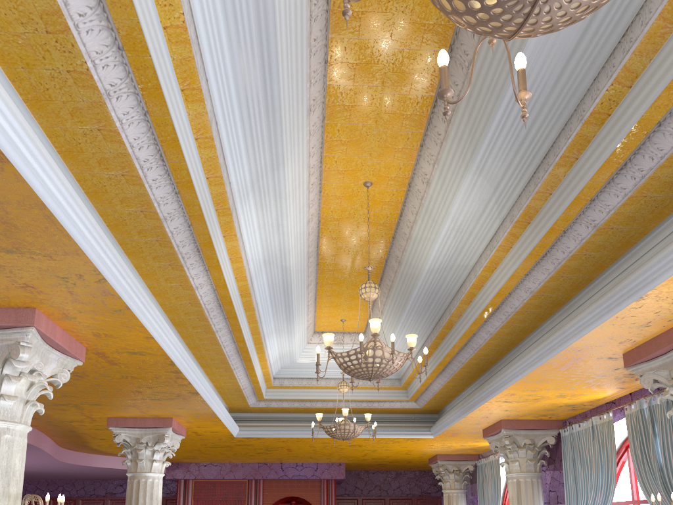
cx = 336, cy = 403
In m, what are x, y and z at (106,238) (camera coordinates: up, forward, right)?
(1.10, 3.73, -1.52)

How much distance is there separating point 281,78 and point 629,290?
304 cm

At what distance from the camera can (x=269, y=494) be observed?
16.0 m

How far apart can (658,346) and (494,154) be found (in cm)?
238

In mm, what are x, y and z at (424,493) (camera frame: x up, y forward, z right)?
(-2897, 18210, 2839)

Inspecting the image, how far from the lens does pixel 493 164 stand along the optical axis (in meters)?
4.67

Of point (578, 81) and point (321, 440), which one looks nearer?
point (578, 81)

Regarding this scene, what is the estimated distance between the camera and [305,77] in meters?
4.09

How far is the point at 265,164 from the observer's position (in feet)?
15.3

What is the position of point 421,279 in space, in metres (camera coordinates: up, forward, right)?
(1.52, 6.87, 1.04)

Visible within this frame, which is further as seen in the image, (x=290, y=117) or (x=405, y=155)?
(x=405, y=155)

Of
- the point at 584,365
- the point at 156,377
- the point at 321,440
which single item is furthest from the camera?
the point at 321,440

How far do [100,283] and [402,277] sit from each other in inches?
164

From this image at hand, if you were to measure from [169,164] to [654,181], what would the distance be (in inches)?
129

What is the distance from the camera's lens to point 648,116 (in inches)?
132

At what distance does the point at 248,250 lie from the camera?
581 centimetres

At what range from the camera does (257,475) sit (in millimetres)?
15765

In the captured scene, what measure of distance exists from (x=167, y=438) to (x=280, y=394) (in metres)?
2.46

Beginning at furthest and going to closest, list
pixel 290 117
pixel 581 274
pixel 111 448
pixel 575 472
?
1. pixel 111 448
2. pixel 575 472
3. pixel 581 274
4. pixel 290 117

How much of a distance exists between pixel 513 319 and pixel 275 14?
13.5 ft

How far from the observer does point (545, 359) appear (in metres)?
6.06

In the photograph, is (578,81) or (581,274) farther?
(581,274)

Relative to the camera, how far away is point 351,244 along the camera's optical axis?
23.1 ft
